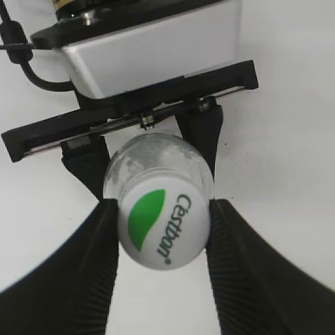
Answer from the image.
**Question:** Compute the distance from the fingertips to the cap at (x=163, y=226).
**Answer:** 0.008 metres.

